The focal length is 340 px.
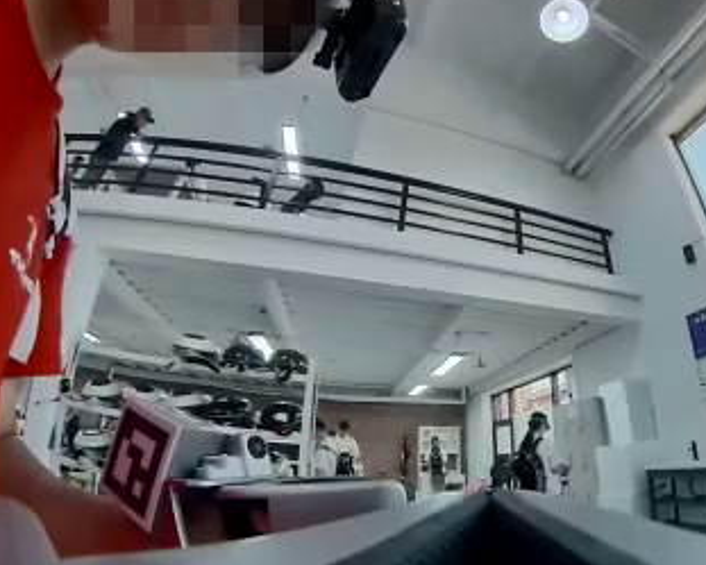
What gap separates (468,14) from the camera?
3.366 meters

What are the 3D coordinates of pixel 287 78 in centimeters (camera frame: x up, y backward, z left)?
(277.9, -469.5, 106.8)

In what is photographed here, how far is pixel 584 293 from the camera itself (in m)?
2.634

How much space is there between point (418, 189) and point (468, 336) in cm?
194.1

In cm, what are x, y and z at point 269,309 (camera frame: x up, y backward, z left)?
(-27.2, -375.0, 87.1)

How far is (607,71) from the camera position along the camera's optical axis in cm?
319.6

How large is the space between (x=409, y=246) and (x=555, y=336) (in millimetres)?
2655

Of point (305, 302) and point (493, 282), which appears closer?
point (493, 282)

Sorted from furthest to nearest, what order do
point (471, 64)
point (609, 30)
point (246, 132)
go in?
point (246, 132) → point (471, 64) → point (609, 30)

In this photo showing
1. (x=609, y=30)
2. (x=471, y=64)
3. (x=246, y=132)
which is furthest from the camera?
(x=246, y=132)

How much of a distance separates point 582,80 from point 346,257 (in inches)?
152.17

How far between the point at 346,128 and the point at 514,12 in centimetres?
274.9

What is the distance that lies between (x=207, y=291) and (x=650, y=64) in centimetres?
537.9

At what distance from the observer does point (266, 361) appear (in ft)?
8.200

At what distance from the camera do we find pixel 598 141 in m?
3.193

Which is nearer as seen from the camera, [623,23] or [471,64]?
[623,23]

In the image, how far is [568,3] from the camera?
222.0 cm

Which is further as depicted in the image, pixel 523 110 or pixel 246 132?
pixel 246 132

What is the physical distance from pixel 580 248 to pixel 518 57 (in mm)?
2593

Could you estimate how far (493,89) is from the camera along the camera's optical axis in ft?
13.122

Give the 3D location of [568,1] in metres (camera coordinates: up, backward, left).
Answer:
(2.662, -2.206, -1.638)

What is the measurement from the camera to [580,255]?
3118 mm

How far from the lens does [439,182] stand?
134.20 inches
